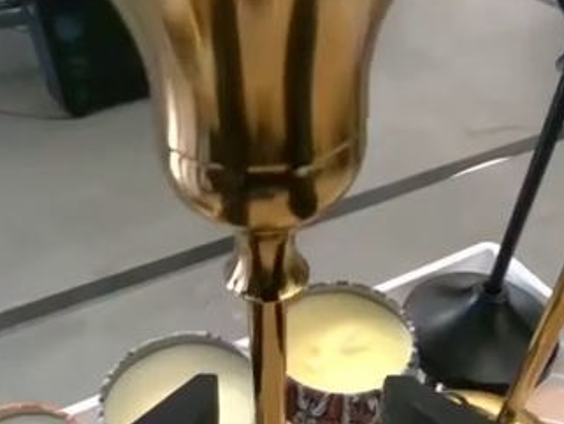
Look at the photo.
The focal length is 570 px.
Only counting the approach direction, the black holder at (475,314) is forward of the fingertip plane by 5.5 inches.
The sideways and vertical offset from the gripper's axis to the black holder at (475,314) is 3.5 inches to the right and 1.5 inches down.
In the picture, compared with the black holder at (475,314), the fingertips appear lower.
